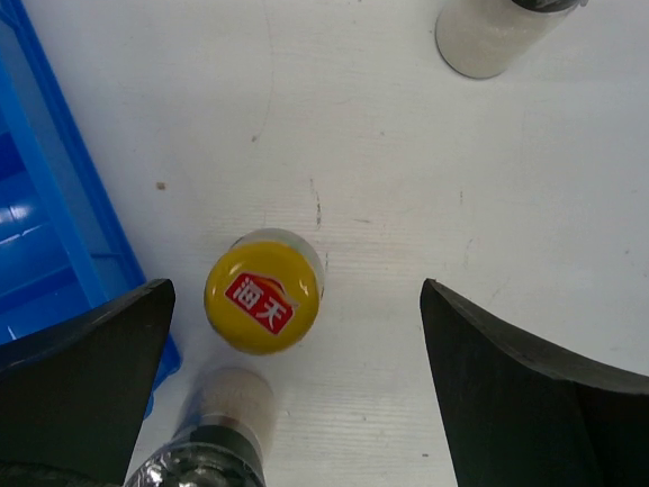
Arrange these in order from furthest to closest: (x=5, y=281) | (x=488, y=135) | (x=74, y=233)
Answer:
(x=488, y=135)
(x=5, y=281)
(x=74, y=233)

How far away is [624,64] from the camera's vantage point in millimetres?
343

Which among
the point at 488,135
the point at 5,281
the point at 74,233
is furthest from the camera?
the point at 488,135

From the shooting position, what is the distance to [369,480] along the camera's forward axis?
31.2cm

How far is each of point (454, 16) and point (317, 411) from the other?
0.942 feet

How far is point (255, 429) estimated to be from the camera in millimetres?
234

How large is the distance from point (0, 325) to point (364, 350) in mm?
249

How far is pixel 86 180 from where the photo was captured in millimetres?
279

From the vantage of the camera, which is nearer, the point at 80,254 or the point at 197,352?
the point at 80,254

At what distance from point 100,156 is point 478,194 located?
273 millimetres

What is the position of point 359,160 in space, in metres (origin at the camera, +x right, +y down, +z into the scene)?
(0.025, -0.060, 0.320)

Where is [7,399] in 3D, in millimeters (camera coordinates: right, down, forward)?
(-52, 26, 70)

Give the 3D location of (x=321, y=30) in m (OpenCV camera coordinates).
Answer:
(-0.003, -0.156, 0.321)

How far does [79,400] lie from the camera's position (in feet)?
0.301

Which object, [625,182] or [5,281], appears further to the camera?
[625,182]

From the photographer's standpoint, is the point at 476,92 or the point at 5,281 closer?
the point at 5,281

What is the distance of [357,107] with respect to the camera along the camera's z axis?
12.65 inches

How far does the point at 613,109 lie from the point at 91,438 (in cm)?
39.6

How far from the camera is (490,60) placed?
0.303 meters

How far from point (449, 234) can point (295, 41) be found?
0.592 ft

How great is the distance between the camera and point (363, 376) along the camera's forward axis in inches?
12.40

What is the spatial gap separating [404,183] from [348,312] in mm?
101

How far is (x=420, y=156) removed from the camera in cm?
32.5
